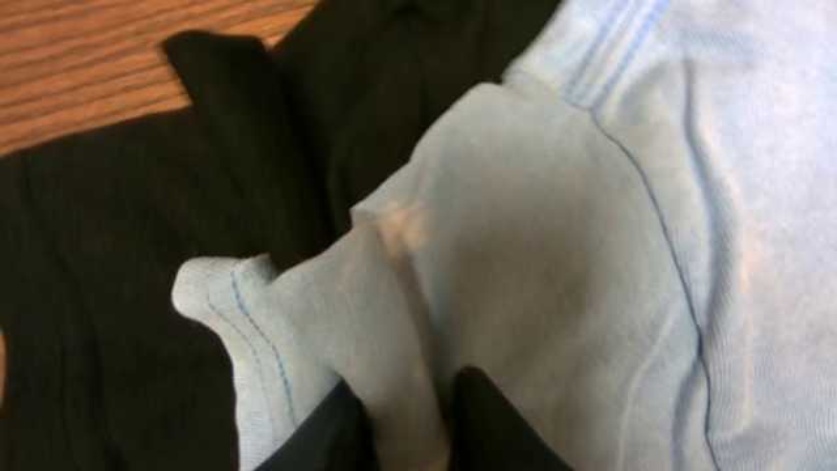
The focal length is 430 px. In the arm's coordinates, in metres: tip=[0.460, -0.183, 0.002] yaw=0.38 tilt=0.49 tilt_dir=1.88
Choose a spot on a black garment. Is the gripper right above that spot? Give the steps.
Black garment: pixel (230, 177)
Spot straight below the gripper: (414, 389)
Offset right in the image: about -0.043 m
Offset up in the image: about 0.048 m
Image right, in the arm's axes = (cos(yaw), sin(yaw)) = (cos(0.38), sin(0.38)) = (0.929, 0.371)
Image up, in the arm's axes = (-sin(yaw), cos(yaw)) = (-0.371, 0.929)
Move = offset right * image right + offset up * image up = -0.043 * (0.929, 0.371) + 0.048 * (-0.371, 0.929) = (-0.058, 0.029) m
New position = tip + move = (0.460, -0.183) + (-0.058, 0.029) = (0.402, -0.154) m
Distance to move = sqrt((-0.058)^2 + 0.029^2) = 0.065 m
Lined up (within 0.02 m)? 0.065 >= 0.02, so no
